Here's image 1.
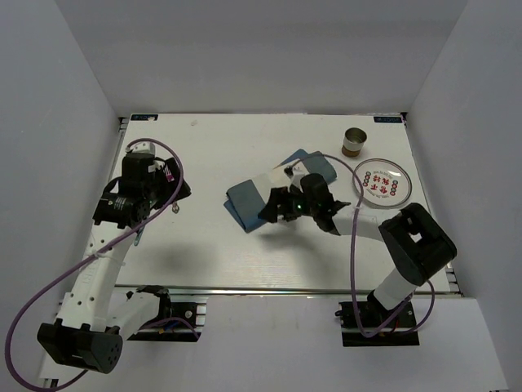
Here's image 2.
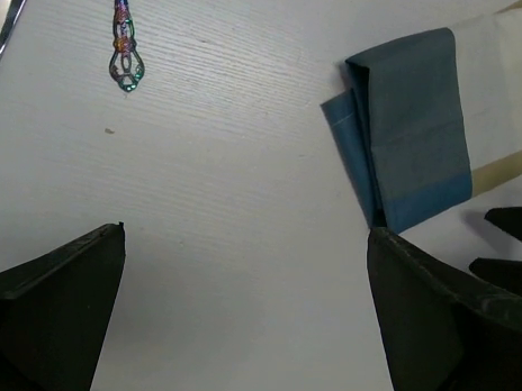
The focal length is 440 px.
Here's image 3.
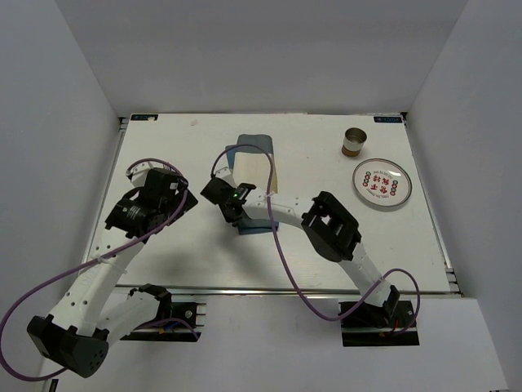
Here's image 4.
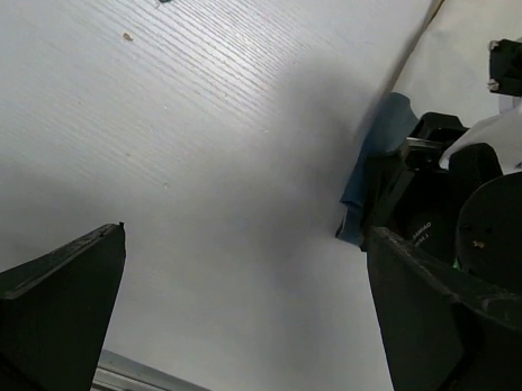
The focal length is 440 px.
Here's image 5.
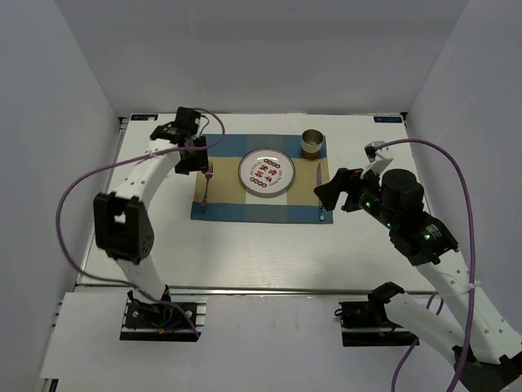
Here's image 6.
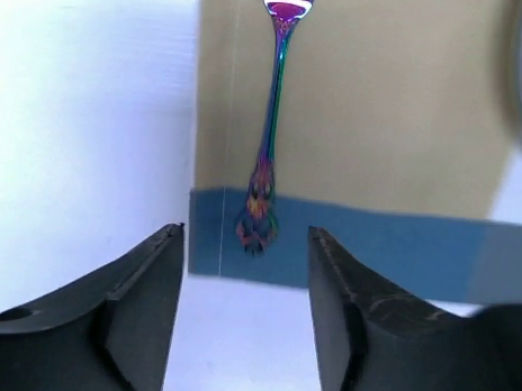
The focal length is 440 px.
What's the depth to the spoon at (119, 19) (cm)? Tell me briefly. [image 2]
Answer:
Somewhere near 33 centimetres.
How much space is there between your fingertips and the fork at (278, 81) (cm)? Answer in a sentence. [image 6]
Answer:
That's about 12 centimetres.
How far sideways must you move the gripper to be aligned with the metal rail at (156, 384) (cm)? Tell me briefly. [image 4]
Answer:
Roughly 8 centimetres to the left.
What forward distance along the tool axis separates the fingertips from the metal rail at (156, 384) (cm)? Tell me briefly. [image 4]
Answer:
Close to 2 centimetres.
